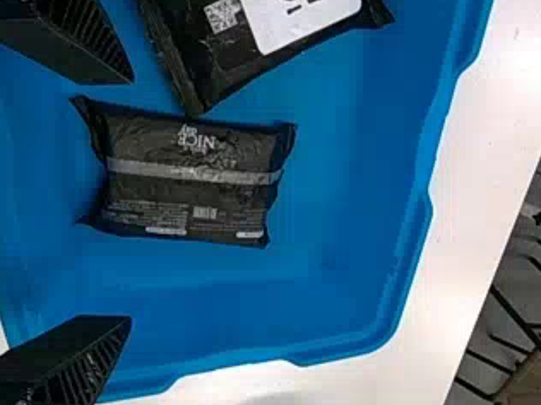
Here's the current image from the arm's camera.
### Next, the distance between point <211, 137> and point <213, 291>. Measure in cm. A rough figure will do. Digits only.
13

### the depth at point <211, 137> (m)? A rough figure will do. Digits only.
0.22

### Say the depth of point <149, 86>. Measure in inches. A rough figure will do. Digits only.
9

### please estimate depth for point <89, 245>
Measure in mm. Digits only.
248

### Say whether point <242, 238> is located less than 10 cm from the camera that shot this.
No

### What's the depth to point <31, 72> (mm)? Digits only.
192

